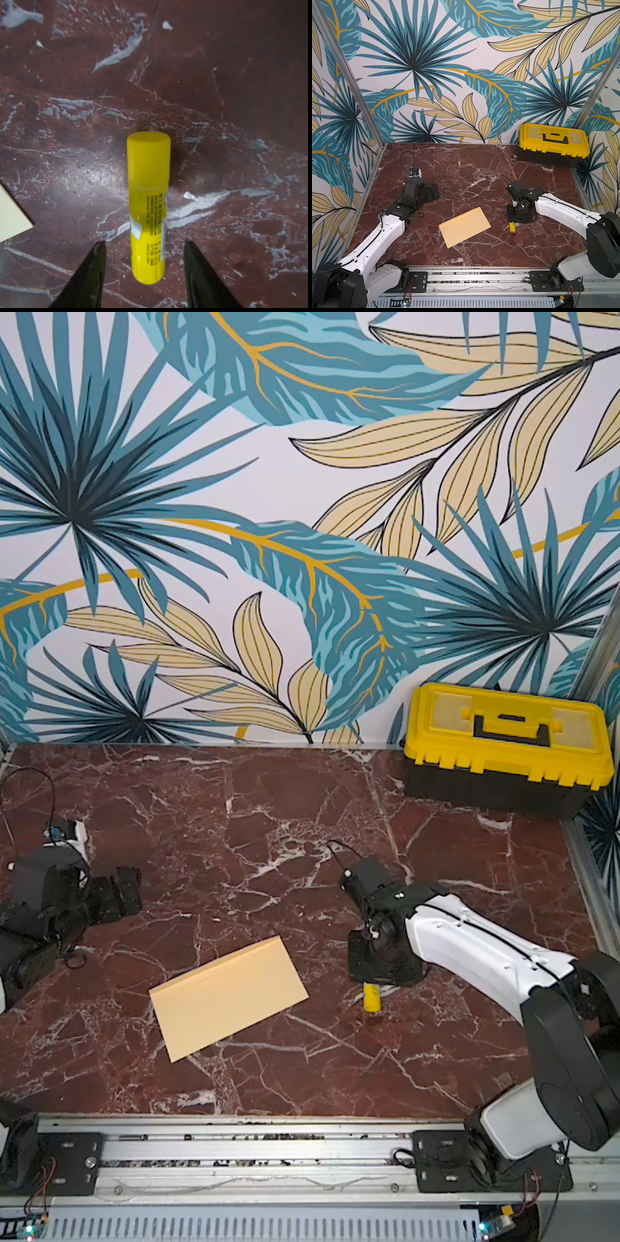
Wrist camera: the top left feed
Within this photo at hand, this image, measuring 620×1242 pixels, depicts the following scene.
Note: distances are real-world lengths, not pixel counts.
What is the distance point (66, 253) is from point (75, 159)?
8.7 cm

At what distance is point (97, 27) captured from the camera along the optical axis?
95 millimetres

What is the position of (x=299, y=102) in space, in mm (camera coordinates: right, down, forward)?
(84, -28, 106)

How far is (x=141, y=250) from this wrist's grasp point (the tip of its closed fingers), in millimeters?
22

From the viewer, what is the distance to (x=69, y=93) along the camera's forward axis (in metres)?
0.106

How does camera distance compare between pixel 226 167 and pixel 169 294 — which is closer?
pixel 226 167

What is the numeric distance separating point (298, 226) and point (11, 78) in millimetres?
219

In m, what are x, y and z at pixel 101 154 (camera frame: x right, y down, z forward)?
(-0.037, 0.001, 0.119)

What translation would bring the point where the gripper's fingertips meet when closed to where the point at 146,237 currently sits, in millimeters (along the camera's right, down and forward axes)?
(0, 0, 14)

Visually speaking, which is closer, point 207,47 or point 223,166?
point 207,47

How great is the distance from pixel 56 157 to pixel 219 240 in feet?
0.450

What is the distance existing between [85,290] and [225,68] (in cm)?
12.0

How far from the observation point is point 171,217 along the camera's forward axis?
134 mm

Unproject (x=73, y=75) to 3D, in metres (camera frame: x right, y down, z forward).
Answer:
(-0.050, -0.045, 0.103)

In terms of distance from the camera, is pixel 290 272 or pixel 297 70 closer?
pixel 297 70

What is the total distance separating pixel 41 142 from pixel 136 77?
0.259 ft

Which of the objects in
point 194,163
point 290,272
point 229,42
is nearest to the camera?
point 229,42

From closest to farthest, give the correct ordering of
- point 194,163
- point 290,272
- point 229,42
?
point 229,42 < point 194,163 < point 290,272

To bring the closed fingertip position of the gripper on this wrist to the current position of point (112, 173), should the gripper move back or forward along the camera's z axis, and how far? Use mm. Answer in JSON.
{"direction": "forward", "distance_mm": 28}

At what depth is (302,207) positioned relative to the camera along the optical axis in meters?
0.128

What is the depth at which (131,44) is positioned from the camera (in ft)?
0.319

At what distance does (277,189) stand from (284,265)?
0.066 metres

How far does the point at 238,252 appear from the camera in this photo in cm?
14.3

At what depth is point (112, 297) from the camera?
6.53 inches

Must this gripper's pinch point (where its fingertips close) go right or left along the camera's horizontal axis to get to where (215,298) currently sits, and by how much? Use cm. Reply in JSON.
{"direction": "right", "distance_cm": 2.7}

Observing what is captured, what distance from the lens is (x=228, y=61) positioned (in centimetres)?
9.9

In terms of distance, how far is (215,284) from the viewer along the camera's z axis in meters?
0.068
